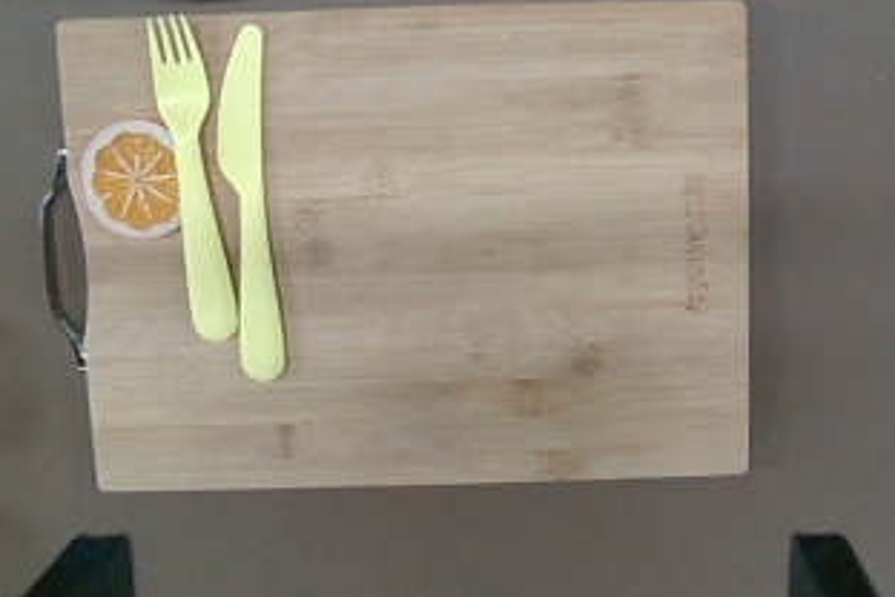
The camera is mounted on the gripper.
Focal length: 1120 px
how wide the orange near [127, 167] is?
a) 5 cm b) 2 cm

a)

Estimate how far the orange near [127, 167] lies from the wooden cutting board near [509, 185] in the physical scene.
a) 37 cm b) 18 cm c) 13 cm d) 26 cm

b)

